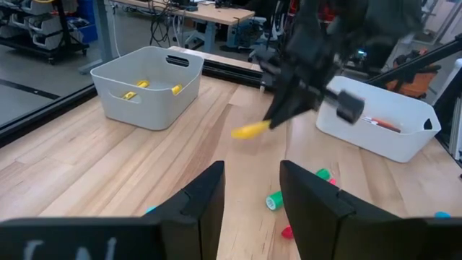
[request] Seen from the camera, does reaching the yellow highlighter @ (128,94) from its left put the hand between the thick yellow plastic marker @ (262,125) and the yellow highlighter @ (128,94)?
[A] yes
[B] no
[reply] [B] no
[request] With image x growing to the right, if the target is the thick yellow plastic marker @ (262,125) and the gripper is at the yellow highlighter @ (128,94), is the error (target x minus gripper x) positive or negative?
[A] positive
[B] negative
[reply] [A] positive
